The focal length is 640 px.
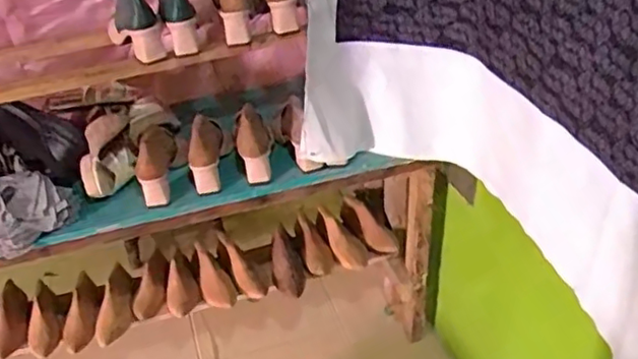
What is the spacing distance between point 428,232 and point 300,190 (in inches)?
14.06

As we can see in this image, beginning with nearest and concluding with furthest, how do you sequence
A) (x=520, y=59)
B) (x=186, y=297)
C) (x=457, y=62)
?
(x=520, y=59) < (x=457, y=62) < (x=186, y=297)

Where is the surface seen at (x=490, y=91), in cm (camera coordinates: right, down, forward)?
(32.4, -16.6, 124.5)

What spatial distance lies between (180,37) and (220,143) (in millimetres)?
234

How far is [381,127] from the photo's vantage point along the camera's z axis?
1.321 m

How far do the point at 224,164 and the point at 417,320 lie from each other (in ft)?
2.246

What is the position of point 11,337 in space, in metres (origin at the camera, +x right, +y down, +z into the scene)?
(-0.787, 0.402, 1.576)

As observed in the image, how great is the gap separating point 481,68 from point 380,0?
0.230 meters

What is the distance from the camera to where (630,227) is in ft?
2.696

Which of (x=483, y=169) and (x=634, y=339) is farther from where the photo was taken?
(x=483, y=169)

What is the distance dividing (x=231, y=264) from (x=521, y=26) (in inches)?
35.82

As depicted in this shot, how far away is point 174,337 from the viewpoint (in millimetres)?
1777

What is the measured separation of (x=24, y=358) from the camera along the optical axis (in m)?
1.697

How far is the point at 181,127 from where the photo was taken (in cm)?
140.0

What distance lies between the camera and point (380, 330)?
5.775 feet

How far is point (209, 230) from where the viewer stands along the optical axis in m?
2.052

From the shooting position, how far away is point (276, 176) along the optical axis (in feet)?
4.281

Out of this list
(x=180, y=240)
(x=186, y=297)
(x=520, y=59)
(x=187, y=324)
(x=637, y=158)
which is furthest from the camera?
(x=180, y=240)

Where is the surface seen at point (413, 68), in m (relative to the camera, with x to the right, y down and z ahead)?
(0.181, -0.212, 1.259)

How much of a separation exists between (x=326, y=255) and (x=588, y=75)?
2.847 ft

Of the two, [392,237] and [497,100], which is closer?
[497,100]

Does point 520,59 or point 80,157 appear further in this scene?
point 80,157

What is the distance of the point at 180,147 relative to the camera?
1391 mm
